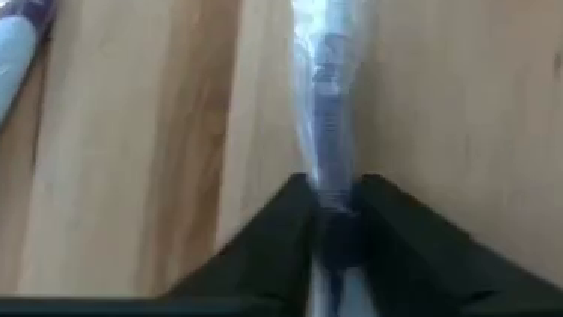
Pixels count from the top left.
From the handle seen at (325, 153), how far is pixel (119, 213)? Use a full sentence.
As the crow flies, the handle seen at (325, 153) to pixel (119, 213) is 3.6 centimetres.
How far is pixel (126, 150) to pixel (92, 83)? Use a full sentence.
In the real scene, pixel (126, 150) and pixel (92, 83) are separated by 1.2 centimetres, point to point.
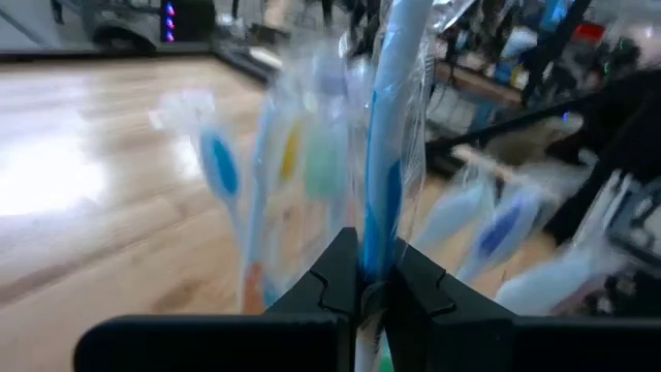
From pixel (109, 282), how far is pixel (51, 353)? Use a full sentence.
As the crow flies, pixel (109, 282) to pixel (51, 353) is 5.5 centimetres.
How far is pixel (143, 273) to pixel (53, 199)? Use a full sentence.
In the real scene, pixel (143, 273) and pixel (53, 199) are separated by 11.9 centimetres, point to point.
